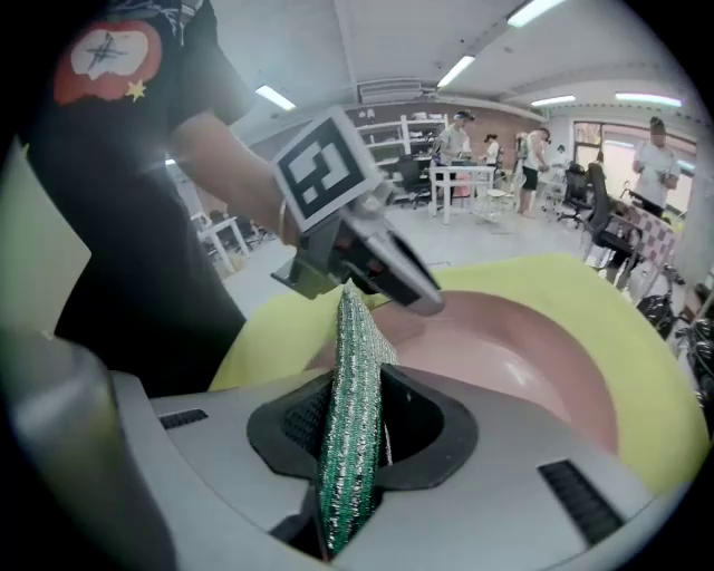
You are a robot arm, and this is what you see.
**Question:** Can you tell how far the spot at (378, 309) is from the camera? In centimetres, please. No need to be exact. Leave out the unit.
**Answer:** 17

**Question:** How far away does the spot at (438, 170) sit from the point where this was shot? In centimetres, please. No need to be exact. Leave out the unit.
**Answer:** 201

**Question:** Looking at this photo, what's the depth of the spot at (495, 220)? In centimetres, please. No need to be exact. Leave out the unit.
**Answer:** 221

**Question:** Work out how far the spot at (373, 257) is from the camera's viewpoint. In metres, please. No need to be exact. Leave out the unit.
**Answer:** 0.14

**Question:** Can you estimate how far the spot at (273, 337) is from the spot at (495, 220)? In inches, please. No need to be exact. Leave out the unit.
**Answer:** 125

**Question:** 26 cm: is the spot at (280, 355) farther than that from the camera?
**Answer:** No.

